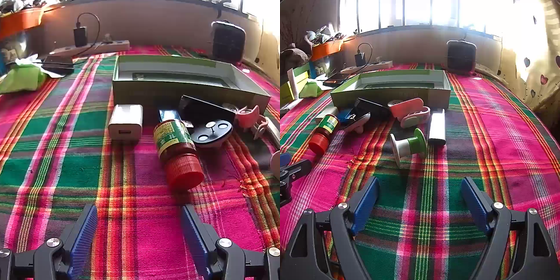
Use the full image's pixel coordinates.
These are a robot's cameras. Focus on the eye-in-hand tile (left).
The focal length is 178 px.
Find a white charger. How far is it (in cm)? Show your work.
Position in the image: (126, 122)
Endpoints: (108, 123), (142, 123)
Span in the image = 142 - 108 = 34 px
Actual span ≈ 3.2 cm
Distance from the camera = focal length · actual span / span in the image = 178 · 3.2 / 34 = 16.8 cm
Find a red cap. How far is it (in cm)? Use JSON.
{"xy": [184, 172], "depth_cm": 12.0}
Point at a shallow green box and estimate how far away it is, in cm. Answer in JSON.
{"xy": [185, 87], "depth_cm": 20.4}
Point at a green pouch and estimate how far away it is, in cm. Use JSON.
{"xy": [22, 77], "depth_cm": 25.1}
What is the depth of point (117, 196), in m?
0.135
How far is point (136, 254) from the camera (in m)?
0.104
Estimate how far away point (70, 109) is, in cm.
22.3
